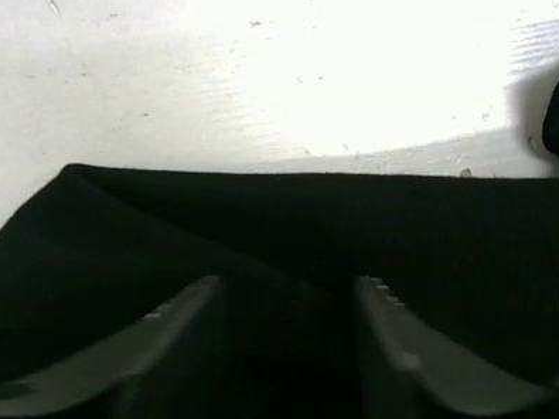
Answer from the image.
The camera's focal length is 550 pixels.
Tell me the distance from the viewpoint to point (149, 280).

5.6 in

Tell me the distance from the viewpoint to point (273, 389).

5.6 in

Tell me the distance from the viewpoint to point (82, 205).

6.1 in

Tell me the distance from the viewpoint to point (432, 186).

5.8 in

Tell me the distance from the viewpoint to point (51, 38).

6.4 in

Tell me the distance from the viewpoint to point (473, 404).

2.4 in

